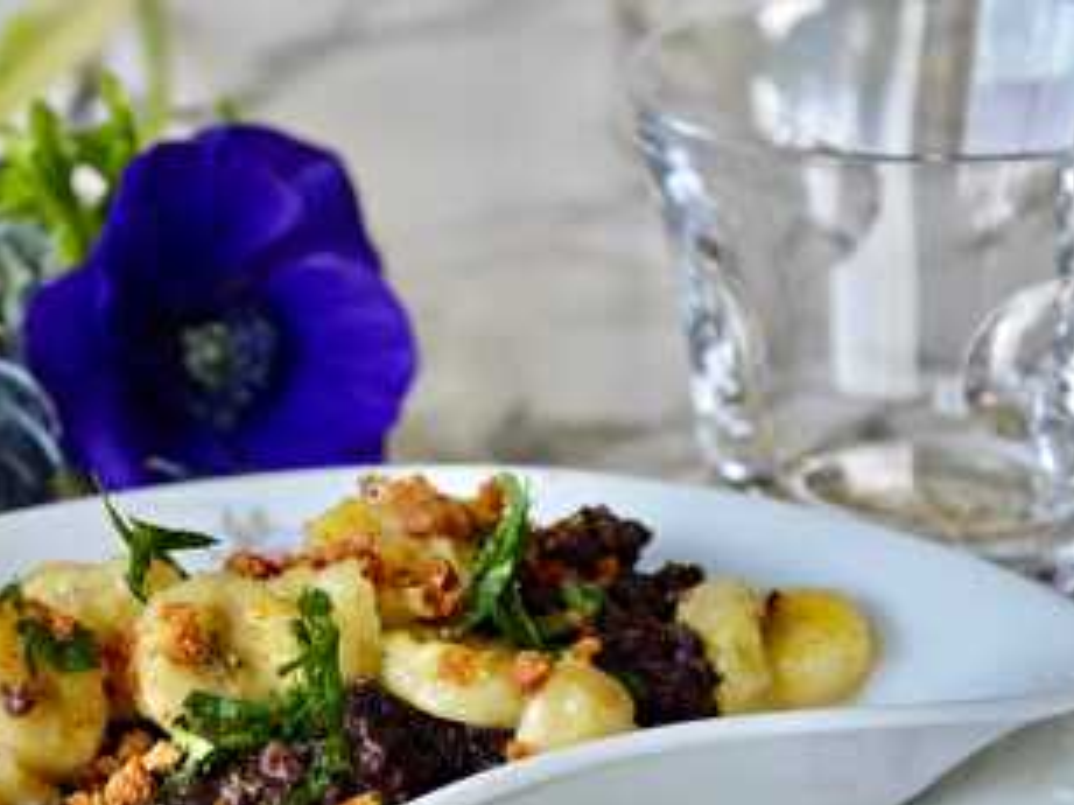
1. Say which is nearer to the lens: the purple anemone flower located at (x=225, y=316) or the banana slice located at (x=5, y=694).
banana slice
2. Say which is nearer to the lens: the mint sprig located at (x=281, y=715) or point (x=85, y=418).
mint sprig located at (x=281, y=715)
3. Say which is nearer to the lens: point (x=862, y=645) or point (x=1009, y=442).
point (x=862, y=645)
4. What's the distance from my viewpoint to point (x=834, y=572)? Answer in mm.
598
5. In three-dimensional space, how far apart are the purple anemone flower located at (x=225, y=316) and the banana slice located at (x=5, y=694)? Answer in mm.
198
